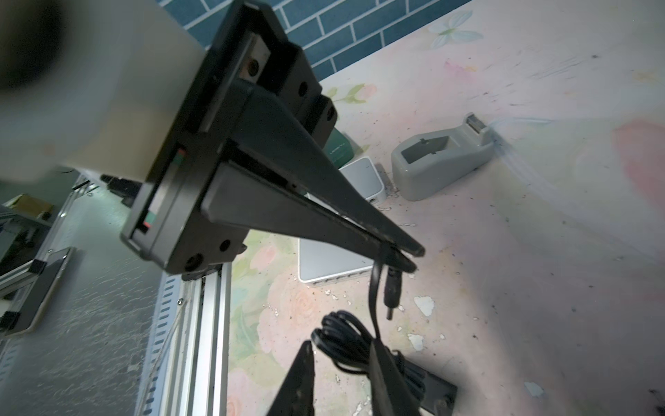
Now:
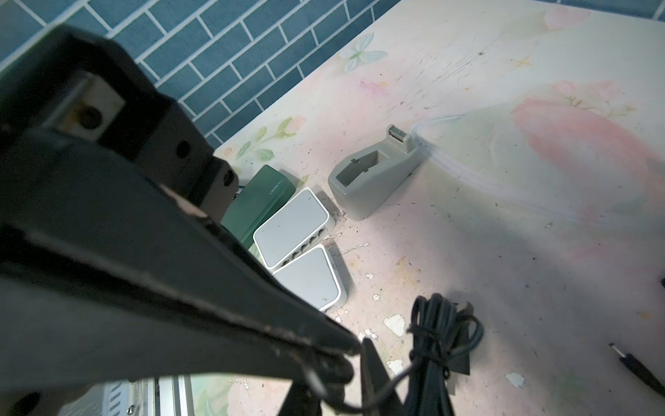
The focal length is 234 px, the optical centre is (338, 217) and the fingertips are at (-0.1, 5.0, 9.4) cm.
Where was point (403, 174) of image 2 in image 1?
[468, 167]
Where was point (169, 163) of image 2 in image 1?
[294, 99]
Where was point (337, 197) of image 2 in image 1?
[396, 172]
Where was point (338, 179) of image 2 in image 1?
[403, 155]
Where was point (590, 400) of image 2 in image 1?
out of view
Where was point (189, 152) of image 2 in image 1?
[306, 91]
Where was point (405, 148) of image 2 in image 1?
[479, 140]
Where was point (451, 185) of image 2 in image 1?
[518, 191]
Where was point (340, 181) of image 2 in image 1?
[404, 157]
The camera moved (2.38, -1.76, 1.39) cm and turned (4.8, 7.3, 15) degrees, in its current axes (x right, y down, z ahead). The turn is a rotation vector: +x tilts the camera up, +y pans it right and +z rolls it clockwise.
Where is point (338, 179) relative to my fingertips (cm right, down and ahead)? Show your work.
Same point in image 1: (403, 155)
Lens distortion: small, but non-square pixels can throw off triangulation
Depth by eye ≈ 29.0 cm
Right of the camera ≈ 0.1 cm
Down from the camera ≈ -4.4 cm
From the fingertips = (right, down, depth) - fingertips = (0.1, -4.4, 29.0) - (-0.1, 5.0, 9.4) = (0.2, -9.4, 19.6) cm
Would the fingertips close on that exact spot? no
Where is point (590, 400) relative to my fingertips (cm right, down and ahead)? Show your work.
Same point in image 1: out of view, so can't triangulate
Depth by eye ≈ 17.1 cm
Right of the camera ≈ 18.6 cm
Down from the camera ≈ 12.6 cm
From the fingertips = (right, down, depth) - fingertips = (18.6, 12.6, 17.1) - (-0.1, 5.0, 9.4) = (18.7, 7.6, 7.7) cm
Would the fingertips close on that exact spot? no
